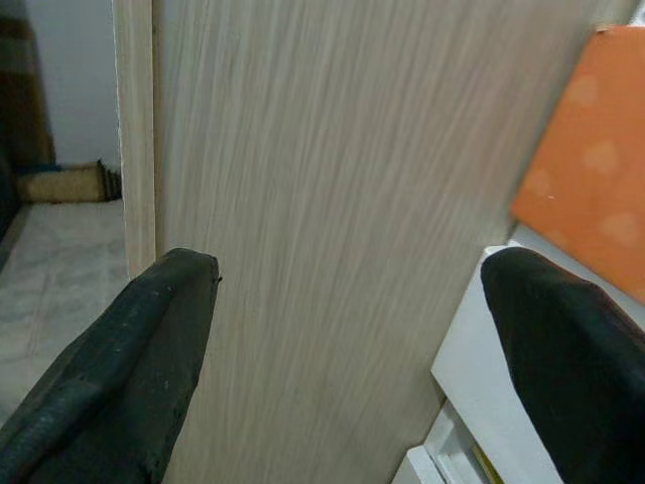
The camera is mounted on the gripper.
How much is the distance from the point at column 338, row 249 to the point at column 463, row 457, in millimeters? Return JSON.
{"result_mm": 295}

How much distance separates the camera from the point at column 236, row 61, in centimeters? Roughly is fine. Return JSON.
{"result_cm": 18}

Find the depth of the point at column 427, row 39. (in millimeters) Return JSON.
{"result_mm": 213}

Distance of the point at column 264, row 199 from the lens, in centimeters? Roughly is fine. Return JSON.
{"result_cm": 23}

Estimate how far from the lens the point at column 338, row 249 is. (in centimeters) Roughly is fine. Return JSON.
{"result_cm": 26}

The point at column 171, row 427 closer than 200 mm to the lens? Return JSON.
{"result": true}

